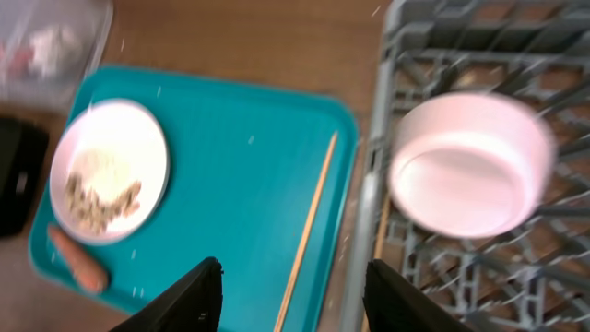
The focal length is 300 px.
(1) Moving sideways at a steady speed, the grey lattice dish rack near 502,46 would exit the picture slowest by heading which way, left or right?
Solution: left
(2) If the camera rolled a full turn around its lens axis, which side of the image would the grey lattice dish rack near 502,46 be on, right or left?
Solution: right
